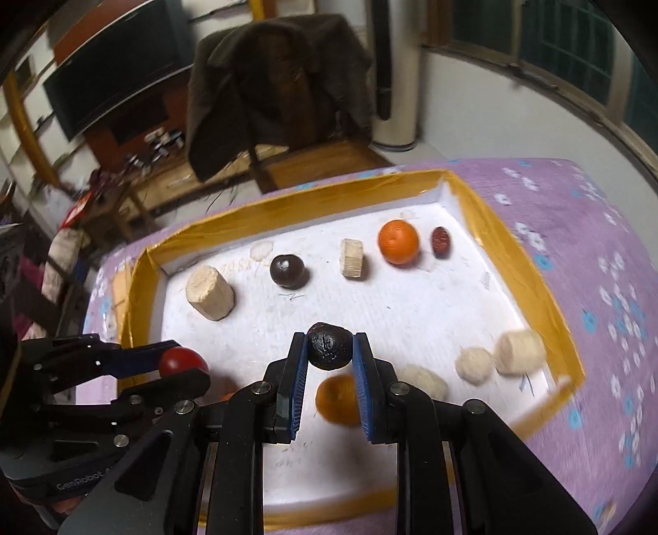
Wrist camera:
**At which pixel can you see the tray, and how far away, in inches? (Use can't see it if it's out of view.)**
x=531, y=272, 5.7 inches

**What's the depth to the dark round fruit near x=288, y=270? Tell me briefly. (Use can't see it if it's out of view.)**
7.4 inches, roughly.

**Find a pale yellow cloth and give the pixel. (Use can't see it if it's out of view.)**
can't see it

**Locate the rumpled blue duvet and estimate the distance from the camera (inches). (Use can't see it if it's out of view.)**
can't see it

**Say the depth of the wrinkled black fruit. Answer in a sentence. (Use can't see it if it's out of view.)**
It's 4.6 inches away.

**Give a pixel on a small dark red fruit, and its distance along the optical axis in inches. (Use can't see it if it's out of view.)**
x=441, y=243, 7.7 inches

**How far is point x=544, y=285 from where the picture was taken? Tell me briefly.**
5.3 inches from the camera.

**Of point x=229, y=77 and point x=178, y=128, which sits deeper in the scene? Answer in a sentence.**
Point x=178, y=128 lies farther out.

